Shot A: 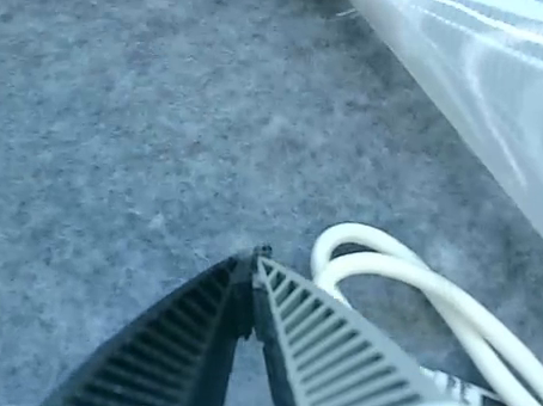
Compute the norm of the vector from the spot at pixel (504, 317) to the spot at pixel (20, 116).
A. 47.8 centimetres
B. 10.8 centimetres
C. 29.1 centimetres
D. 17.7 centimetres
D
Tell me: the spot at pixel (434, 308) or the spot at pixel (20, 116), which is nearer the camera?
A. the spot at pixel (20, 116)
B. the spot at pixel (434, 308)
B
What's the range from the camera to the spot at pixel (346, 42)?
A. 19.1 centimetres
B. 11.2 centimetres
A
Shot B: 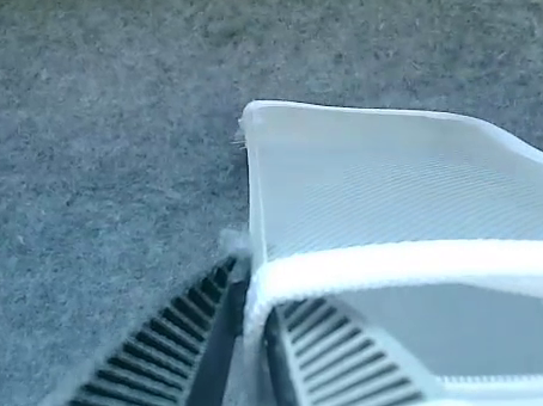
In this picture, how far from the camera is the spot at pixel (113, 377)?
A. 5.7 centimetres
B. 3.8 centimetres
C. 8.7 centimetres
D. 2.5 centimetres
C
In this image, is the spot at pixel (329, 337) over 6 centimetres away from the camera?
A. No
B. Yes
B
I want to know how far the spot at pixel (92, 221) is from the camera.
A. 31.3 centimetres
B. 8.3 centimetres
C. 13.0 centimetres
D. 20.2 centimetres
A
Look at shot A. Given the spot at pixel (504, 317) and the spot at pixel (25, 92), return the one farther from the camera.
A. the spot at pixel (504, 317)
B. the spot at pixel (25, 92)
B
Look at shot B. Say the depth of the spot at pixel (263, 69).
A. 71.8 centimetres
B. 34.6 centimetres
B
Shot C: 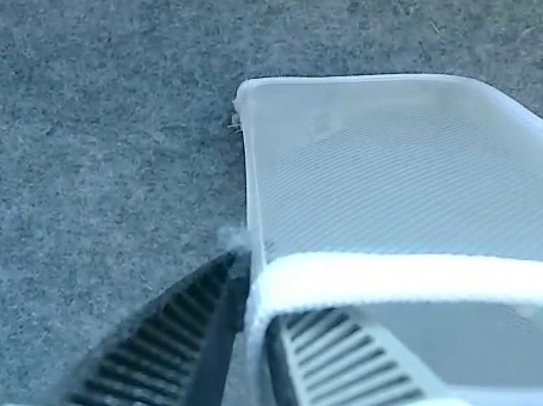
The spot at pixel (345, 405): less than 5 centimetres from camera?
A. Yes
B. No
B
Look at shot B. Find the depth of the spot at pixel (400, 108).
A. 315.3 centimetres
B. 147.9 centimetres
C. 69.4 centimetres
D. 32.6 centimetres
D
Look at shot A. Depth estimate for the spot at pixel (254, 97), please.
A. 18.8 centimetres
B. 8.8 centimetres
A
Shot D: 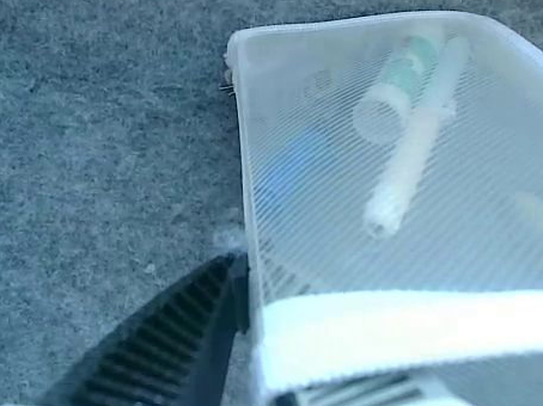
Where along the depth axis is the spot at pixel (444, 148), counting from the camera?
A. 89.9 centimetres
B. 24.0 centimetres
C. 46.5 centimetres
B
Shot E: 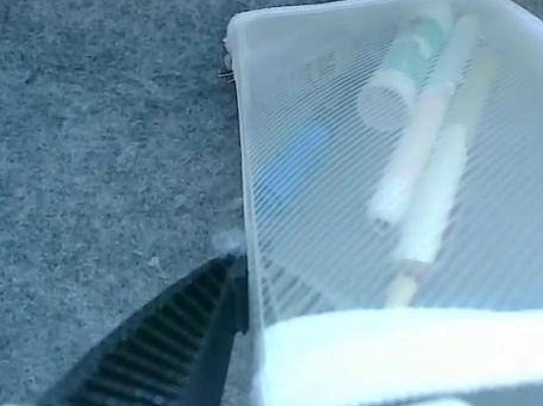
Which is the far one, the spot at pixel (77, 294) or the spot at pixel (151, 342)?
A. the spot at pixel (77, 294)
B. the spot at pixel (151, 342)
A
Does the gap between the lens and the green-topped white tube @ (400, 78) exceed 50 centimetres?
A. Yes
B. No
B
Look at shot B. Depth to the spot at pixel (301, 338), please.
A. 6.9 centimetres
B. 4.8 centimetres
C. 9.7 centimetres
C
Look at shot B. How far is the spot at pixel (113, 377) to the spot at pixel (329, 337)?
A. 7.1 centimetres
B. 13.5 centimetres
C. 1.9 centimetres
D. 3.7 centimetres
D
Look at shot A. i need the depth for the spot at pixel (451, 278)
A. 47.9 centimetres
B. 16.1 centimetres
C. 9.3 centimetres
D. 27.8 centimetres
B
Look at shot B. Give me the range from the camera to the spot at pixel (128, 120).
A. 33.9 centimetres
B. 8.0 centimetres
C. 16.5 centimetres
A
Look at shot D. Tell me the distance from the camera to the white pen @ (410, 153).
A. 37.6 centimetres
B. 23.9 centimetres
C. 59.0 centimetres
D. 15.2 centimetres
B
